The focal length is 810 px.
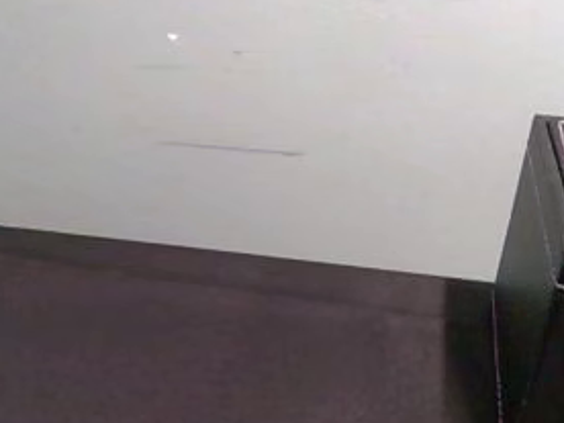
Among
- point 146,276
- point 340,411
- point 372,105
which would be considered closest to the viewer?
point 340,411

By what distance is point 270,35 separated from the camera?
64.8 cm

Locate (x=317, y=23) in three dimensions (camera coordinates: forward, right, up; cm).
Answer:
(63.8, 2.5, 13.9)

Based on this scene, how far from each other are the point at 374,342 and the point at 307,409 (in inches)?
2.30

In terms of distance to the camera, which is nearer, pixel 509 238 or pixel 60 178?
pixel 509 238

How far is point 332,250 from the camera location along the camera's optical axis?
28.24 inches

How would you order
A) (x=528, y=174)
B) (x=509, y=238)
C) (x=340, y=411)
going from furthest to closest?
(x=509, y=238), (x=528, y=174), (x=340, y=411)

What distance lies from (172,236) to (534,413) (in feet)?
1.661

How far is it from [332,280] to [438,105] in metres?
0.281

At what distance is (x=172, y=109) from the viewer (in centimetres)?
68.7

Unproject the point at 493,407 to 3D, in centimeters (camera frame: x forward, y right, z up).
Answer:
(32.8, 8.5, -8.0)

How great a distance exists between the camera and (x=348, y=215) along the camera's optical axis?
0.701m

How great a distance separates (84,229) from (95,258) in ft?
1.139

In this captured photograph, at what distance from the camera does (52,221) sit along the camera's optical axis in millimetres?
754

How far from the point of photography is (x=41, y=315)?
0.366m

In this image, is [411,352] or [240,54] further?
[240,54]

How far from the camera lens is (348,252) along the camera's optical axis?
28.18 inches

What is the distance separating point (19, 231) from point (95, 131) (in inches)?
10.97

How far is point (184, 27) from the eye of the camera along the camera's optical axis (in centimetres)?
65.6

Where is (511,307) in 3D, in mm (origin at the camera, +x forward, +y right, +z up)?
(327, 90, -39)

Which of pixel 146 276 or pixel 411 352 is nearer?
pixel 411 352

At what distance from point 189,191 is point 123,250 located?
0.292 meters

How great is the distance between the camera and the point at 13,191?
74.7 centimetres
